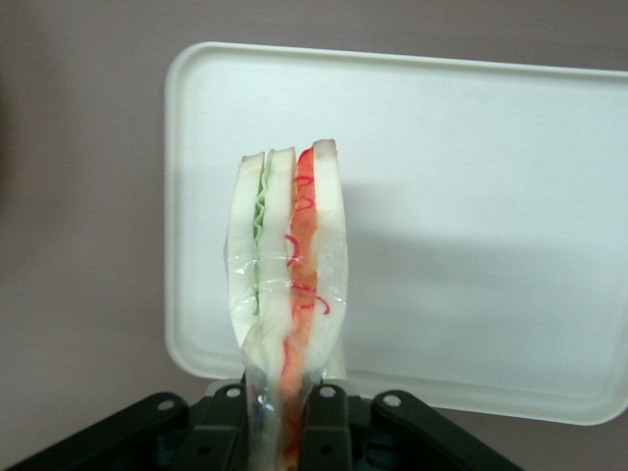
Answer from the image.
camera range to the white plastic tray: 28.6 cm
